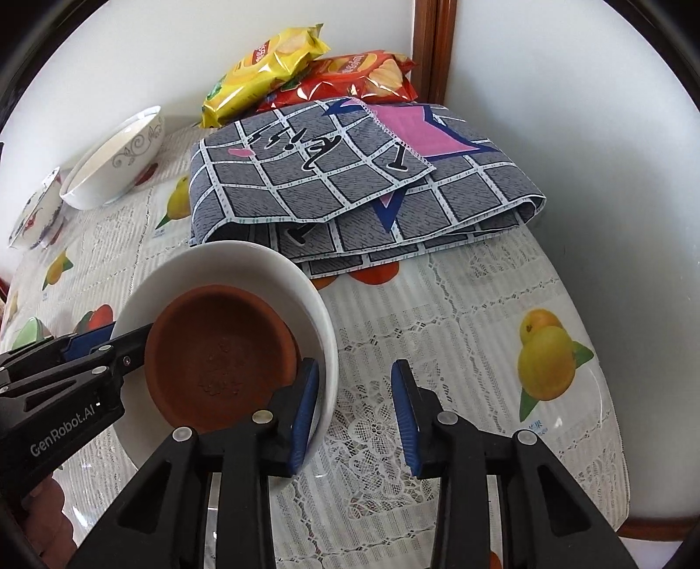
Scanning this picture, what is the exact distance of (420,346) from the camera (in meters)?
0.156

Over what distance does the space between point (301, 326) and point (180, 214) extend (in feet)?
0.659

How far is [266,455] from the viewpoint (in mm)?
61

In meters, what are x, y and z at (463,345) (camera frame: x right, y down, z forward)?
(0.067, 0.029, 0.156)

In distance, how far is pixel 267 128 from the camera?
19.9 cm

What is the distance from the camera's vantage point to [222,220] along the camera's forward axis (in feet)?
0.402

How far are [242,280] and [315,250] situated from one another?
53 mm

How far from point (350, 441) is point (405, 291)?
0.098 m

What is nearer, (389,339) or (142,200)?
(389,339)

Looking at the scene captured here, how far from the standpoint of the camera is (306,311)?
0.113m

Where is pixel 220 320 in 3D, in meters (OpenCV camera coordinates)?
(-0.064, 0.011, 0.115)

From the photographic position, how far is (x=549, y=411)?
0.132m

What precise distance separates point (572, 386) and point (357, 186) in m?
0.210

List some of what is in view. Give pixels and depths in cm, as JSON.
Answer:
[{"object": "saucers", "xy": [218, 350], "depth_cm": 11.5}, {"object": "fruit-print tablecloth", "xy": [502, 306], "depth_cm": 16.7}]

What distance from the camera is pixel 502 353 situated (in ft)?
0.500

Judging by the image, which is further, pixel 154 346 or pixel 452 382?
pixel 452 382

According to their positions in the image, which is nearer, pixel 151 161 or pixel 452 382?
pixel 452 382

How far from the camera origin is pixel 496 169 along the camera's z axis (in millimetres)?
167
